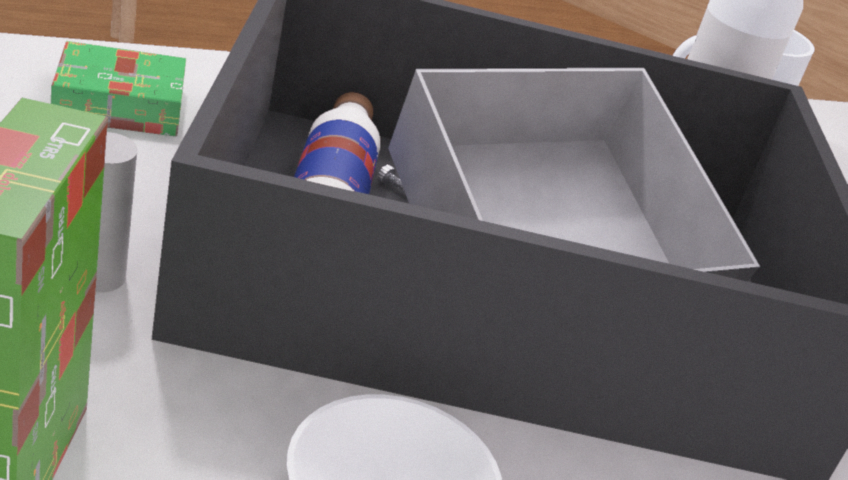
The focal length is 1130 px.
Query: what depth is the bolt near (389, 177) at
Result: Close to 82 centimetres.
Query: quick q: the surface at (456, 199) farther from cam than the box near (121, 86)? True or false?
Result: False.
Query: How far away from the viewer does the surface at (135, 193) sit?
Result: Around 75 centimetres.
